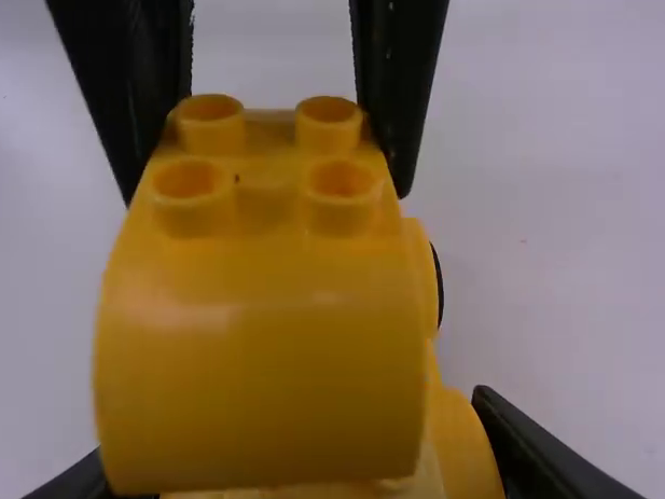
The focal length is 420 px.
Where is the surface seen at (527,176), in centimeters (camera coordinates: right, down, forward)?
(7.7, -2.9, 16.6)

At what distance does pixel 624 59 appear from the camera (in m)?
0.229

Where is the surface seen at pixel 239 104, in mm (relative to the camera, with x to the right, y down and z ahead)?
(-13, -21, 61)

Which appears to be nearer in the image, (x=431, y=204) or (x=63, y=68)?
(x=431, y=204)

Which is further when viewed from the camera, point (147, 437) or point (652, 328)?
point (652, 328)

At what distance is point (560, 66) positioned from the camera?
0.224 metres

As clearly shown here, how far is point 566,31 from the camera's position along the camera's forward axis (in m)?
0.251

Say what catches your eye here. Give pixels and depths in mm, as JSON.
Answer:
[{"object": "curved block", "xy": [260, 371], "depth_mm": 43}]

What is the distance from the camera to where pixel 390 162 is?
2.49 inches

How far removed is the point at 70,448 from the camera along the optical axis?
10.0 centimetres

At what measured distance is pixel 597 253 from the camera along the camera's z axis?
14.0cm

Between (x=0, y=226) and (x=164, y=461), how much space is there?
0.145 m

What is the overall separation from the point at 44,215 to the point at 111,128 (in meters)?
0.121

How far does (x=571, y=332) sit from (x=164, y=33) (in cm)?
12.5

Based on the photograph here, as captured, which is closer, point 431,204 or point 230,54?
point 431,204

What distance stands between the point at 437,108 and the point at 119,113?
0.167 metres

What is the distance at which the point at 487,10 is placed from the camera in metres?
0.270

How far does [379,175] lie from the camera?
0.053 m
